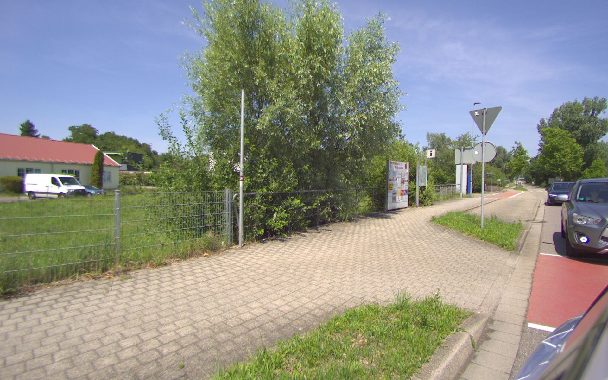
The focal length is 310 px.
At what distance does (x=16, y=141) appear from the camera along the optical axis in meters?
38.5

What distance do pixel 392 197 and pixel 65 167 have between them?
143ft

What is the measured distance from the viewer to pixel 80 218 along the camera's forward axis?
1663 cm

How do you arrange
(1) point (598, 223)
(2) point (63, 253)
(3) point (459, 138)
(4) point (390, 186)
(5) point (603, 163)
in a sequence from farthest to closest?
(5) point (603, 163) > (3) point (459, 138) > (4) point (390, 186) > (2) point (63, 253) > (1) point (598, 223)

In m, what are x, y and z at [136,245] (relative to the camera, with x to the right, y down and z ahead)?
(-4.87, 1.68, 9.34)

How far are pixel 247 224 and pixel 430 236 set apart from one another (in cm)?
464

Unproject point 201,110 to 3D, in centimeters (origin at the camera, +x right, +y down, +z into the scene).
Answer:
(-226, -169, 724)

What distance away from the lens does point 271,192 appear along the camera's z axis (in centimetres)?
725

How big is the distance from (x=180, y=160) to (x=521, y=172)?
8734 centimetres

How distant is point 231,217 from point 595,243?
7.11 m

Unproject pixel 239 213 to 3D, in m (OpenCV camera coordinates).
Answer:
(-1.21, 0.53, 6.24)

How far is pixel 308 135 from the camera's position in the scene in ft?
27.0

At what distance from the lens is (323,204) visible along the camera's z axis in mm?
9787

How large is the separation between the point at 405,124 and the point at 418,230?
14.4 ft

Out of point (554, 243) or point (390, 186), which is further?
point (390, 186)

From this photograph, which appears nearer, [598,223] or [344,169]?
[598,223]

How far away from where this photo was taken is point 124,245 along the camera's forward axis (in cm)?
954

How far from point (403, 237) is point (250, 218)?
3830 mm

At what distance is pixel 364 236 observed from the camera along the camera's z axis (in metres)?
7.66

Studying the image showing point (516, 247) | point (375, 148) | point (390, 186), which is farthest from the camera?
point (390, 186)

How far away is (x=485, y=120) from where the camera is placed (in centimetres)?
886

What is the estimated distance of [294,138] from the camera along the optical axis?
8065 mm

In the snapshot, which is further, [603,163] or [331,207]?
[603,163]
